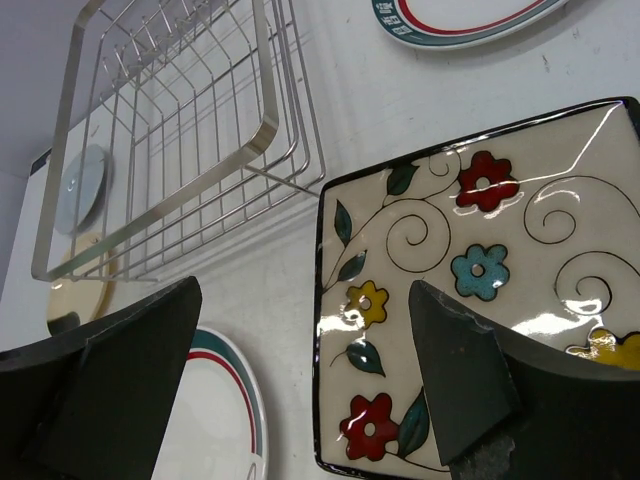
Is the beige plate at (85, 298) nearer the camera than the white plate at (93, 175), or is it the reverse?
The beige plate.
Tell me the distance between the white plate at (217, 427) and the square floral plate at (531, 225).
About 29.3 cm.
